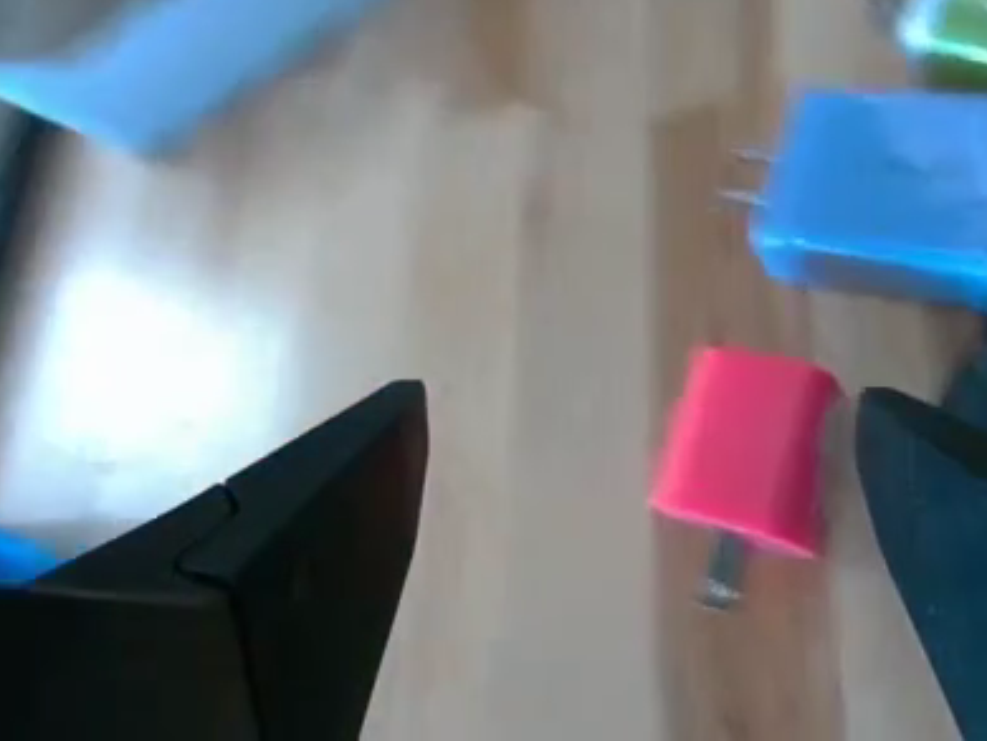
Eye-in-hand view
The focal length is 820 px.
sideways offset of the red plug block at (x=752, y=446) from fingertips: Right: 29 mm
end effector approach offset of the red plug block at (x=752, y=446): 55 mm
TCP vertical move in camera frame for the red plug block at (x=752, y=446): Down
